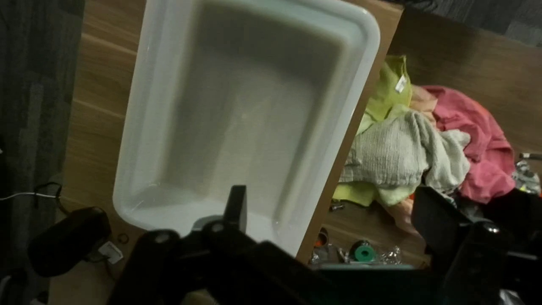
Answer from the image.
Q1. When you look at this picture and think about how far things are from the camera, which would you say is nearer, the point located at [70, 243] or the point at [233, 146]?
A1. point at [233, 146]

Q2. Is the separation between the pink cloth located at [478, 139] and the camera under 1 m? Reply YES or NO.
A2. YES

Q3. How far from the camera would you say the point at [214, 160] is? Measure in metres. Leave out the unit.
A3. 0.485

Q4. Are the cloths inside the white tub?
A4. No, they are piled outside it, to its right.

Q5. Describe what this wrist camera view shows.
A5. A white rectangular tub sits on a brown wooden surface, with a heap of crumpled cloths in yellow-green, grey-white and pink to its right. Dark gripper parts reach in from the bottom, and some small odds and ends lie near the lower right. A cable and a dark object are on the left.

